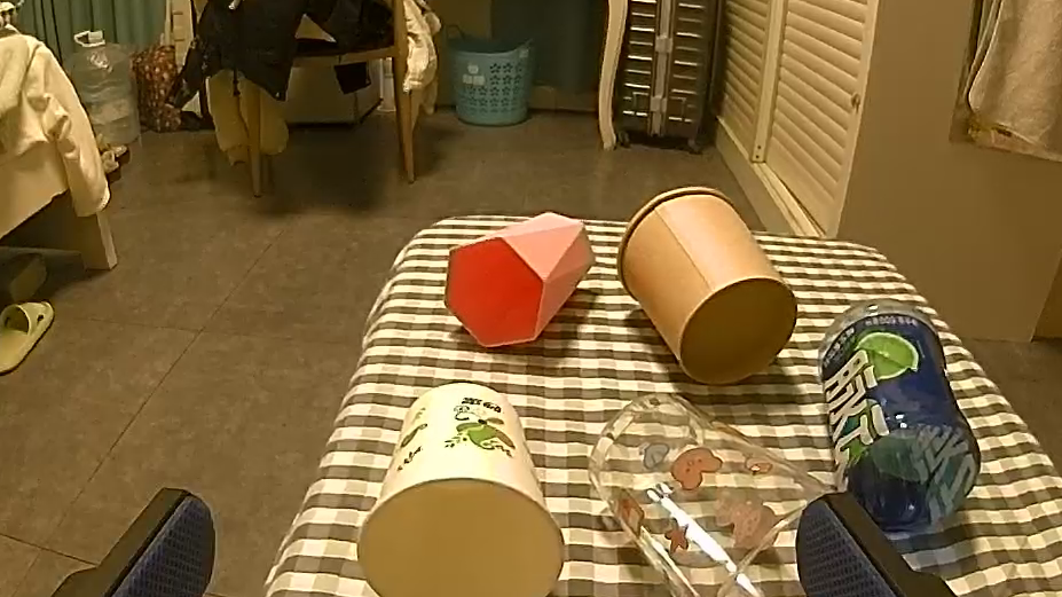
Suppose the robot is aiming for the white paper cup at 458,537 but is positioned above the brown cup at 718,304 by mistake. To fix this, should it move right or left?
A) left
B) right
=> A
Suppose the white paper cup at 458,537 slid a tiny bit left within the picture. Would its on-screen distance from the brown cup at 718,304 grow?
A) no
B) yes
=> B
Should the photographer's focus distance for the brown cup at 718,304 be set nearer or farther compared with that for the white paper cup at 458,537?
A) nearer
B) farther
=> B
